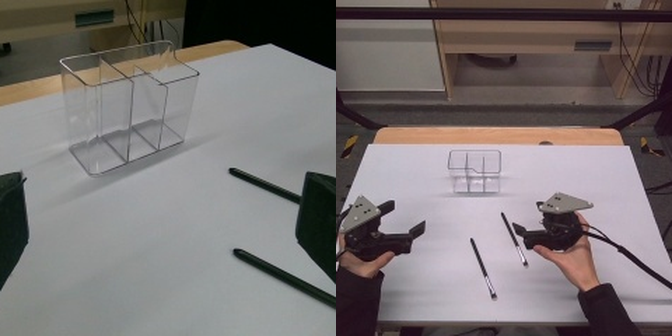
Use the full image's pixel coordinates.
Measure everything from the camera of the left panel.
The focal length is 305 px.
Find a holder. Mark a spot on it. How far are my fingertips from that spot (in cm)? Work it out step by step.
Where the fingertips would meet: at (156, 187), depth ≈ 11.4 cm
Holder: at (132, 113), depth ≈ 28.5 cm
Forward = object depth - fingertip depth = 28.5 - 11.4 = 17.1 cm
Right of the fingertips ≈ -0.8 cm
Down from the fingertips ≈ -5.8 cm
Total distance = √(forward² + right² + down²) = √(17.1² + (-0.8)² + (-5.8)²) = 18.1 cm
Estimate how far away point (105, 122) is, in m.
0.274
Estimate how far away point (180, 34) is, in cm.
207.4
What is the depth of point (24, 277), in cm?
22.4
